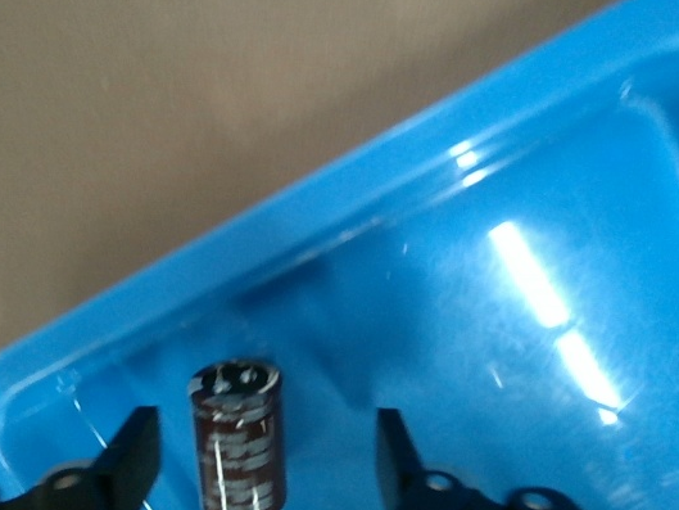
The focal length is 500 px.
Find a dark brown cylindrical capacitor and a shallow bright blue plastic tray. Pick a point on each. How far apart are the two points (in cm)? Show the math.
Dark brown cylindrical capacitor: pixel (239, 446), depth ≈ 13.5 cm
Shallow bright blue plastic tray: pixel (422, 201), depth ≈ 14.8 cm
Gap in the image plane ≈ 8.6 cm
Depth gap = 14.8 - 13.5 = 1.3 cm
Straight-line distance = √(gap in the image plane² + depth gap²) = √(8.6² + 1.3²) = 8.7 cm
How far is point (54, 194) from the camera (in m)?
0.17
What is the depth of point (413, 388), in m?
0.16
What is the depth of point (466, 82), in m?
0.14
